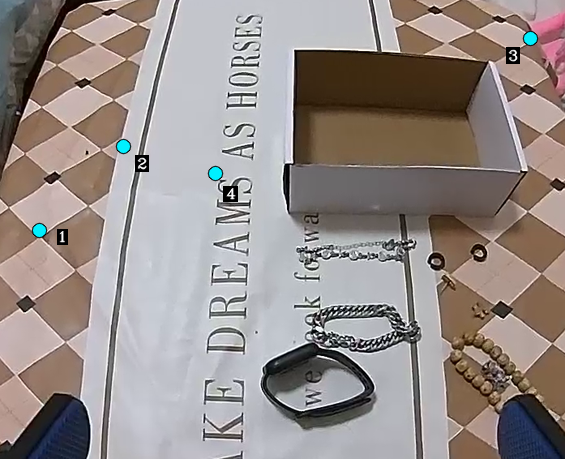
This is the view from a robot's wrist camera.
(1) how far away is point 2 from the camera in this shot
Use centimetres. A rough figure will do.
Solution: 44 centimeters
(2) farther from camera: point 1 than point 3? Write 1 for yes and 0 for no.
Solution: 0
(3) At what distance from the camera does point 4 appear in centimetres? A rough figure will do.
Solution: 42 centimeters
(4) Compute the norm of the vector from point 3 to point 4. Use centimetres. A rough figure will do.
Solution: 41 centimeters
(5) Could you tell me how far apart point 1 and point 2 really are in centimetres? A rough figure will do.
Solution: 11 centimeters
